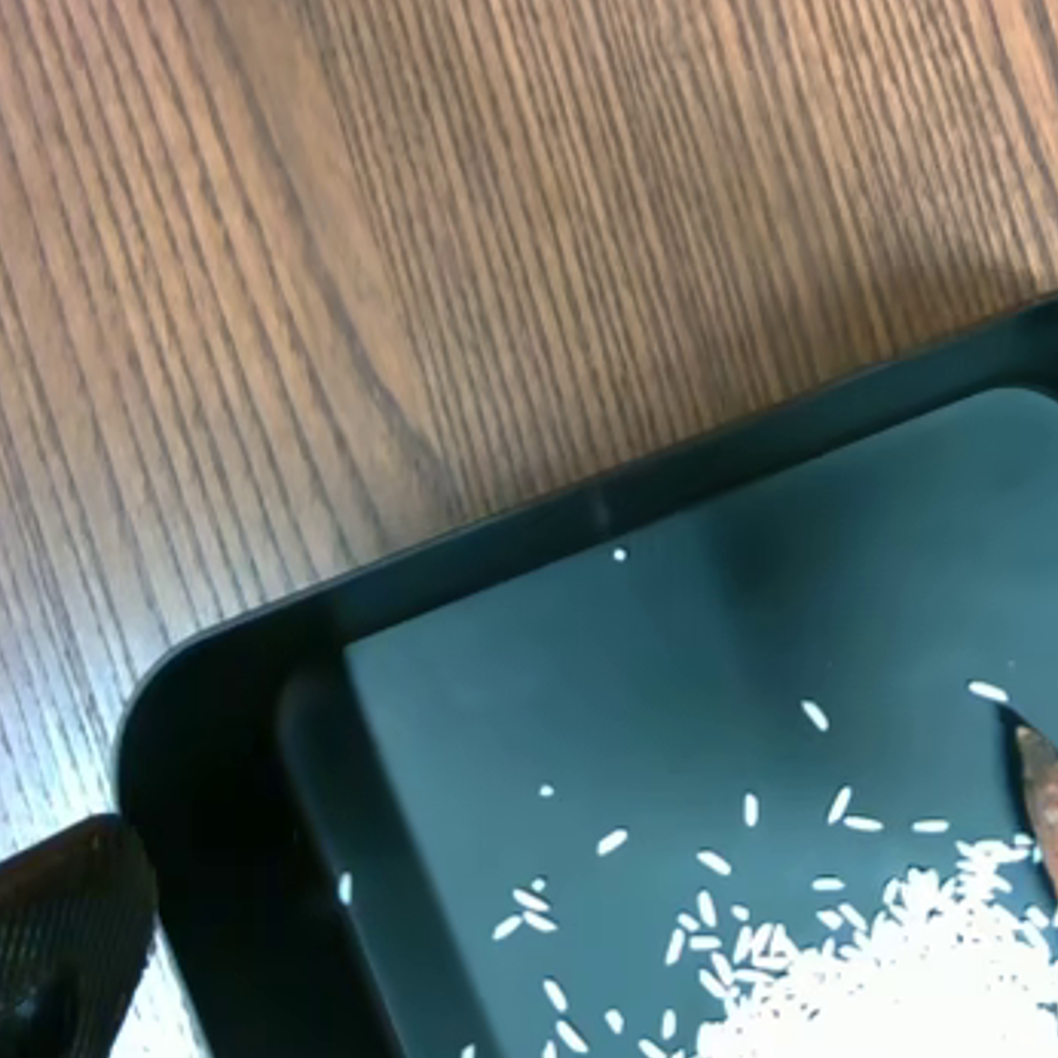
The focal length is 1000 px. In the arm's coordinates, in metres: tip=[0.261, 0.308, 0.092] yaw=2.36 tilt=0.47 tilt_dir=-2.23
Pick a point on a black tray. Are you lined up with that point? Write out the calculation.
Black tray: pixel (658, 625)
Spot straight below the gripper: (656, 706)
Gap right in the picture: about 0.001 m
Gap up in the picture: about 0.016 m
Picture right, in the arm's axes = (cos(yaw), sin(yaw)) = (cos(2.36), sin(2.36)) = (-0.710, 0.704)
Picture up, in the arm's axes = (-sin(yaw), cos(yaw)) = (-0.704, -0.710)
Move = gap right * picture right + gap up * picture up = 0.001 * (-0.710, 0.704) + 0.016 * (-0.704, -0.710) = (-0.012, -0.011) m
New position = tip + move = (0.261, 0.308) + (-0.012, -0.011) = (0.249, 0.297) m
Distance to move = sqrt((-0.012)^2 + (-0.011)^2) = 0.016 m
Lined up (within 0.02 m)? 0.016 < 0.02, so yes
